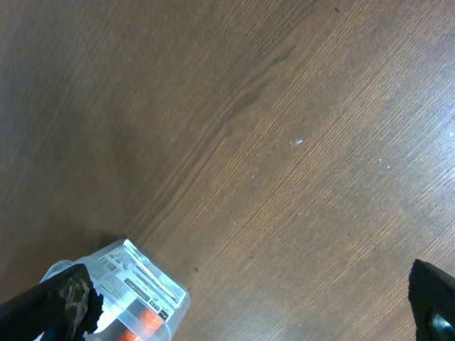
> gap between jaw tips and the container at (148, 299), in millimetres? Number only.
238
